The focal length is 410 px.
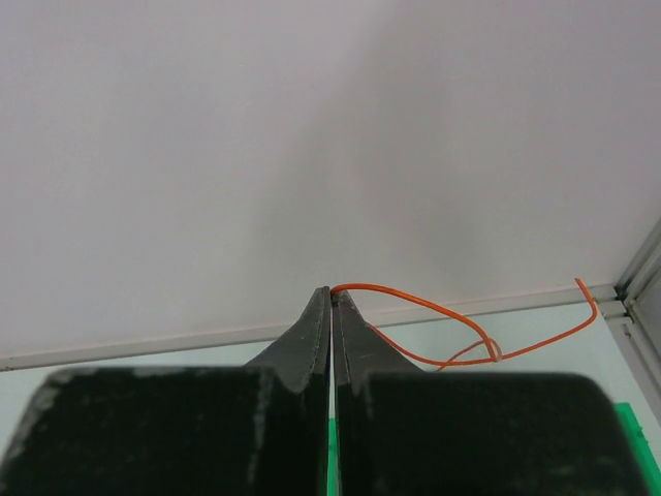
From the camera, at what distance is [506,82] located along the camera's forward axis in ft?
1.25

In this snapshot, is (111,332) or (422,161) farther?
(111,332)

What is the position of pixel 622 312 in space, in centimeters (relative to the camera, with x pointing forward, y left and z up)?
(64.5, -46.4, -10.0)

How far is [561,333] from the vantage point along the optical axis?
62.2 cm

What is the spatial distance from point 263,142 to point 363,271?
25.8 centimetres

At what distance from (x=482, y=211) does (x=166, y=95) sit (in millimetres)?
386

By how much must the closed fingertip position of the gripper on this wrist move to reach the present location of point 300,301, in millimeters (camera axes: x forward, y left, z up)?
(511, 56, -65)

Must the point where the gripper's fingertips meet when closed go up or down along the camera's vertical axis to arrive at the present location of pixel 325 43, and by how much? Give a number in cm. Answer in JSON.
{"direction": "up", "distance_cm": 19.6}

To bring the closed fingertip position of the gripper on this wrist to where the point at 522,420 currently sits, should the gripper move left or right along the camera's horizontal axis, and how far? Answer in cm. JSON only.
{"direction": "right", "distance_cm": 1.6}

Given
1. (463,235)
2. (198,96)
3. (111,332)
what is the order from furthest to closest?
(111,332) → (463,235) → (198,96)

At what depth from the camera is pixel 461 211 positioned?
514mm

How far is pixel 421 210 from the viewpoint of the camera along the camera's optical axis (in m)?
0.51

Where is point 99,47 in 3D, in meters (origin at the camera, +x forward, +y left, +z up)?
(0.342, 0.202, 0.174)

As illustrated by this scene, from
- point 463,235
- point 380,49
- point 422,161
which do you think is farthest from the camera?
point 463,235

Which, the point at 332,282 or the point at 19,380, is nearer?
the point at 332,282

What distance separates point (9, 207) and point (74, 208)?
0.07m

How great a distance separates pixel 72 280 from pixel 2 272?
91mm

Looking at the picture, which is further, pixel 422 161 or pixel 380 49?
pixel 422 161

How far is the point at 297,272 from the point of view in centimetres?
59.9

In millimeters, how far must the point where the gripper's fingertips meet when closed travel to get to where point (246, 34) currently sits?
285

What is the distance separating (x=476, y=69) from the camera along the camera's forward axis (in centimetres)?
37.1

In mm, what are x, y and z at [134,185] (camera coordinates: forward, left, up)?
(460, 230, 75)

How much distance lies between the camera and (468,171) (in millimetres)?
463

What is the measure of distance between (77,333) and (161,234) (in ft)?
1.13

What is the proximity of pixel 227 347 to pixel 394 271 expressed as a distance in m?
0.33

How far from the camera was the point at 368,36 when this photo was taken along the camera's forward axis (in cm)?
34.4

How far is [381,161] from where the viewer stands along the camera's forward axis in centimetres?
44.9
